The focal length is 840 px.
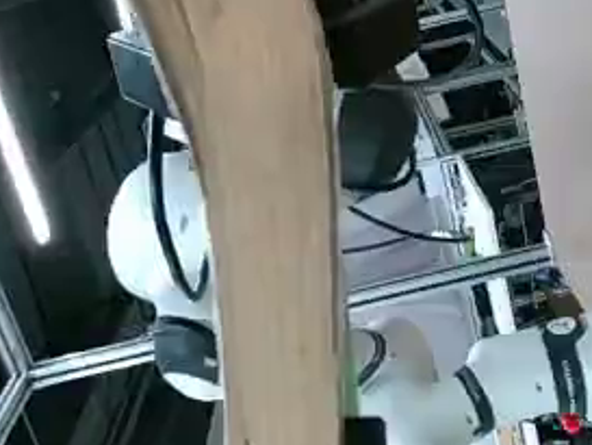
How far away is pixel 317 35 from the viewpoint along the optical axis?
0.116m

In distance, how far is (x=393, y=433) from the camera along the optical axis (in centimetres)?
104.0

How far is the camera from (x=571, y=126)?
1.276m

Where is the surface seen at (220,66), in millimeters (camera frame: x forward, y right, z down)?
(112, -10, -21)

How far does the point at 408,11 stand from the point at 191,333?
1.922ft

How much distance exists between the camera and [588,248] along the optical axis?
136.4 cm

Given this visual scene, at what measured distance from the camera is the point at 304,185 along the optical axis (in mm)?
115

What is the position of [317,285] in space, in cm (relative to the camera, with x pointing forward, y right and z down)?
(11.6, 0.3, 0.8)

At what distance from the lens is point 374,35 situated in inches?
11.84

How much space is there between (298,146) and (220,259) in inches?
0.72

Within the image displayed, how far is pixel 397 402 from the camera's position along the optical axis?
3.488ft

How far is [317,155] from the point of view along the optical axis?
4.53 inches

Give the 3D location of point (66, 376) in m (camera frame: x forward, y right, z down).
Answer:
(1.901, -0.494, 0.330)

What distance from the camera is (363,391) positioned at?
1090 mm
